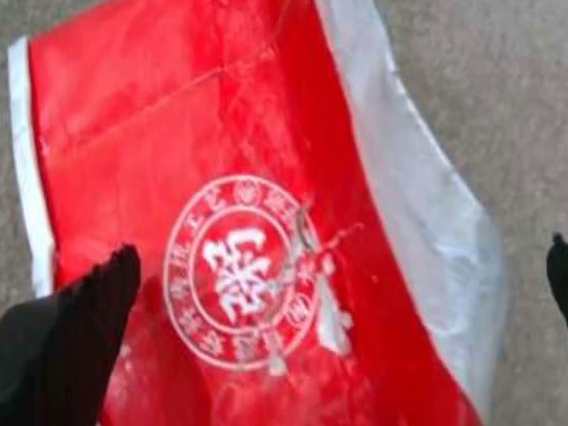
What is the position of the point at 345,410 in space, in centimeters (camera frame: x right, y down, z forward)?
(1.5, 3.7, 12.5)

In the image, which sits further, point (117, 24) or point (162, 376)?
point (117, 24)

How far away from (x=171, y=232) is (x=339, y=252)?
0.05 m

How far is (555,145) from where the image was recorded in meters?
0.20

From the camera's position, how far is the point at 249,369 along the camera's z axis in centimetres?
12.8

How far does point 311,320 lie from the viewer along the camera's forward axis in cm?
13.1

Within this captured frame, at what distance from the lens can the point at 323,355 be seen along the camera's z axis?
0.13m

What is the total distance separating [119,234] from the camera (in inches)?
5.70

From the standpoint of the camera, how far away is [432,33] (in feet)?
0.70

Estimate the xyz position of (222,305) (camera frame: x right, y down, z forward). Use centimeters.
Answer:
(-1.6, 1.8, 13.3)

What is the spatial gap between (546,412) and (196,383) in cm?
10.8

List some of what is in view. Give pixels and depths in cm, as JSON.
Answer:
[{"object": "flat red packet", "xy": [252, 309], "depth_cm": 13.2}]

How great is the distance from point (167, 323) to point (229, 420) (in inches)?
0.99

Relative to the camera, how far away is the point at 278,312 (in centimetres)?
13.2

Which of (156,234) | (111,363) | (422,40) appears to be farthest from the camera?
(422,40)

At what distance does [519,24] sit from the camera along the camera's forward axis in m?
0.23

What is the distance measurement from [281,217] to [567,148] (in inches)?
5.15

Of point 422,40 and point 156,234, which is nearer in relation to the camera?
point 156,234
